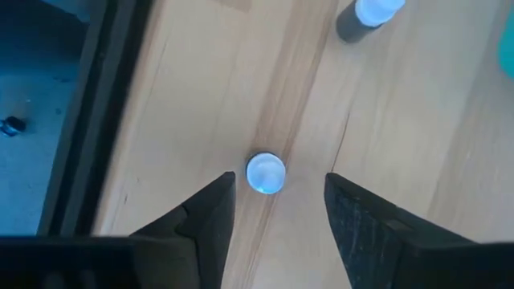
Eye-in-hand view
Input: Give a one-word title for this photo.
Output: Gripper
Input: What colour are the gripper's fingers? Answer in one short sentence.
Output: The gripper's fingers are black.
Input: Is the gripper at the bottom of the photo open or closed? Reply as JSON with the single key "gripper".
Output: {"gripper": "open"}
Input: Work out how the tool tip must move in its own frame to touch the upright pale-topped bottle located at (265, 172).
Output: 7 mm to the left, 10 mm up, 4 mm back.
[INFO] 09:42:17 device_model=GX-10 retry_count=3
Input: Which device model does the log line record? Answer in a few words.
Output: The model is GX-10.
